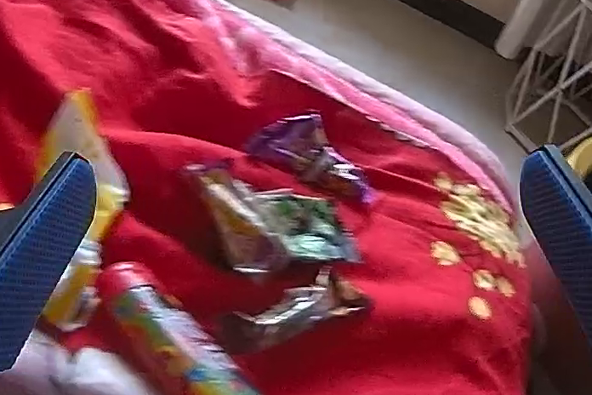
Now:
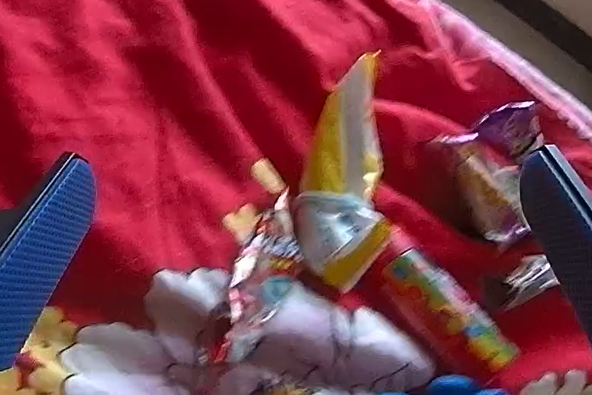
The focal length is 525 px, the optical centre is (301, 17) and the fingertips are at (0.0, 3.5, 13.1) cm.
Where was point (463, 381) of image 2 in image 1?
out of view
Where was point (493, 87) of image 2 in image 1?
[279, 99]
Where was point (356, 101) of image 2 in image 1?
[76, 137]
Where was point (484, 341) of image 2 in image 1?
[207, 387]
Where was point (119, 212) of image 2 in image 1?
out of view
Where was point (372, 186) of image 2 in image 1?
[106, 222]
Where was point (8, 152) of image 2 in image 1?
out of view
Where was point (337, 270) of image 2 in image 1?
[53, 310]
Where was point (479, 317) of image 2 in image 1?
[209, 359]
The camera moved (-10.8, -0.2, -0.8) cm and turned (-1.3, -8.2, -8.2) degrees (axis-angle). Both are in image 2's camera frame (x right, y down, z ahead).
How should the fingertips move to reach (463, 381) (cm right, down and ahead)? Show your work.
Match in image 1: out of view, so can't triangulate
Estimated depth ≈ 16.7 cm
Right of the camera ≈ 6.6 cm
Down from the camera ≈ 14.7 cm
From the fingertips = (right, down, depth) − fingertips = (6.6, 14.7, 16.7) − (0.0, 3.5, 13.1) = (6.6, 11.2, 3.6) cm
Between the fingers? no
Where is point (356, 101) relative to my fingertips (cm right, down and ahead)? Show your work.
Match in image 1: (76, 137)
Lens distortion: too large to triangulate
Estimated depth ≈ 24.8 cm
Right of the camera = (x − centre x) × depth ÷ focal length = (356 − 301) × 24.8 ÷ 525 = 2.6 cm
Down from the camera = (y − centre y) × depth ÷ focal length = (101 − 17) × 24.8 ÷ 525 = 4.0 cm
From the fingertips = (right, down, depth) − fingertips = (2.6, 4.0, 24.8) − (0.0, 3.5, 13.1) = (2.6, 0.5, 11.7) cm
Between the fingers? no
